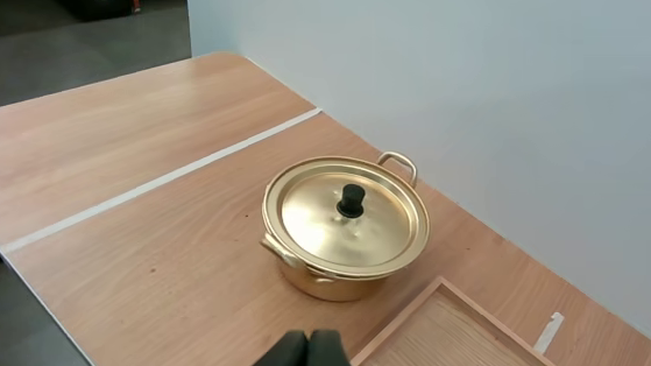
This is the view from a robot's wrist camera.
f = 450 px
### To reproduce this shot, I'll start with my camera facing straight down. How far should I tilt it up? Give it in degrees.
49

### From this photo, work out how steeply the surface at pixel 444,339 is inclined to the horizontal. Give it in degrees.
0

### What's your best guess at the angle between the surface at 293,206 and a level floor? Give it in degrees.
9

